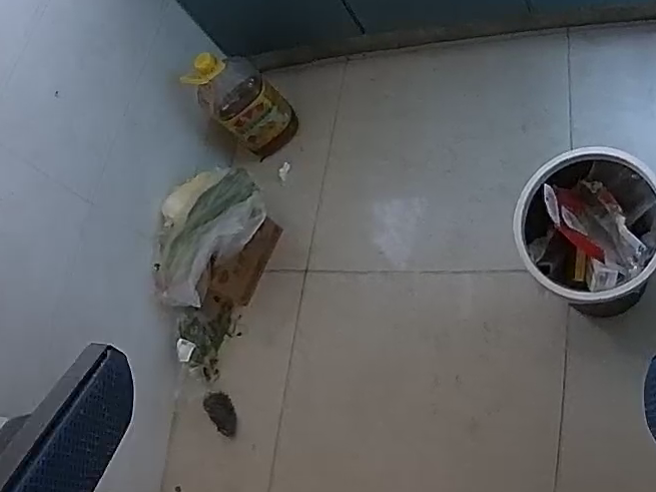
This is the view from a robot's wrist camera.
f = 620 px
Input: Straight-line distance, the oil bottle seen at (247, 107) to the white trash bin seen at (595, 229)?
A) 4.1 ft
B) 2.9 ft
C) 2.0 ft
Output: B
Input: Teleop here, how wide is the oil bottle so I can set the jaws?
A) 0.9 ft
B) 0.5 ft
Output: B
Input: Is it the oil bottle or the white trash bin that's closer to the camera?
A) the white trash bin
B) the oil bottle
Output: A
